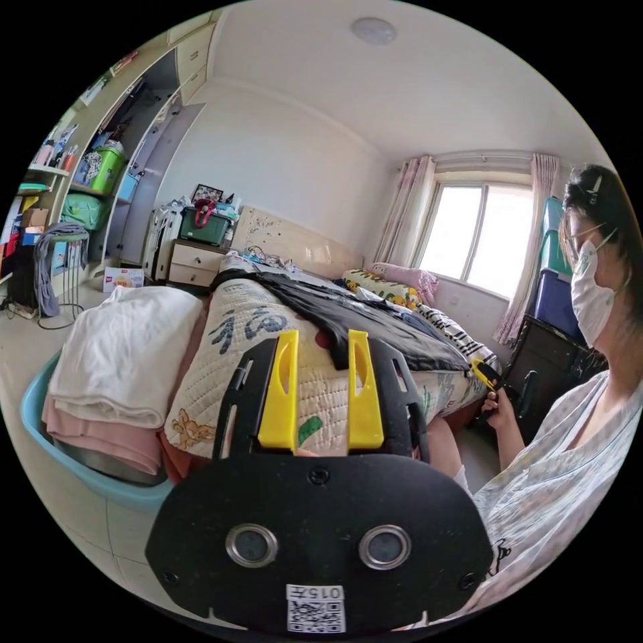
Locate a quilted bed with one point. Answer: (248,321)
Find the distance between pixel (352,166) and the camera. (Unit: m) Digits only. Answer: 2.52
From the camera's point of view, which is nearer: pixel (366,197) or pixel (280,215)? Answer: pixel (280,215)
